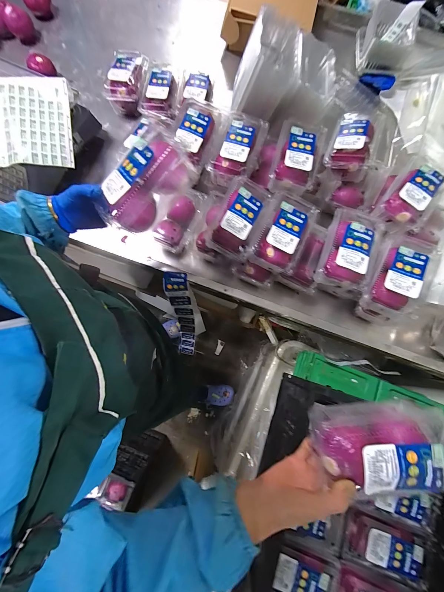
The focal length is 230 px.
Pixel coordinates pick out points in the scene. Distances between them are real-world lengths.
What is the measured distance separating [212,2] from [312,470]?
137.8cm

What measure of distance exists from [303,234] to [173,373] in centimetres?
98.1

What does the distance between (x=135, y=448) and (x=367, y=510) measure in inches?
34.30

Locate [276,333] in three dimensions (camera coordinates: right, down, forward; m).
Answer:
(0.222, 0.153, 0.941)

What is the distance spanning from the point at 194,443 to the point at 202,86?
1.462 meters

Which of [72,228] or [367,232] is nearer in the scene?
[72,228]

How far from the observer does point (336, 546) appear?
499 millimetres

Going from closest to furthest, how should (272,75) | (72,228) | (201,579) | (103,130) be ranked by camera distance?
(201,579)
(72,228)
(272,75)
(103,130)

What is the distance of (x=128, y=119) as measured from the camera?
0.725 meters

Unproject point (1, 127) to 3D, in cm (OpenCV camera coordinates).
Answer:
(-51.5, -39.4, 54.2)

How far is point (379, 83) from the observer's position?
73.5 centimetres

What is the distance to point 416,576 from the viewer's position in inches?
18.63

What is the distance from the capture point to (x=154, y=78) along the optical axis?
664 millimetres

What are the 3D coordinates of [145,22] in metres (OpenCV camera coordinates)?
(-0.268, -0.965, 0.817)

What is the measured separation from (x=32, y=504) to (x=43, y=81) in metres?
0.830

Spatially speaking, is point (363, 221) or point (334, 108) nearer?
point (363, 221)

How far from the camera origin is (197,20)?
83.3 centimetres

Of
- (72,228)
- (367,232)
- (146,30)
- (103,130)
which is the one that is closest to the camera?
(72,228)

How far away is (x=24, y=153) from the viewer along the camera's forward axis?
545 mm

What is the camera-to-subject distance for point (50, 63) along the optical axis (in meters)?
0.703

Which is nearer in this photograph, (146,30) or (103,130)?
(103,130)

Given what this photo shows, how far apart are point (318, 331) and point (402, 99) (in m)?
0.786

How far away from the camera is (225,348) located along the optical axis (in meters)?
1.341
